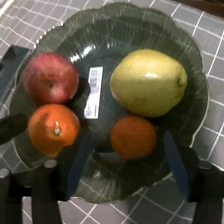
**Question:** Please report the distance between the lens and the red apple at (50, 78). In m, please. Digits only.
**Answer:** 0.174

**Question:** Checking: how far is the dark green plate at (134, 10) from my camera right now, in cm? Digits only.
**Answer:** 20.5

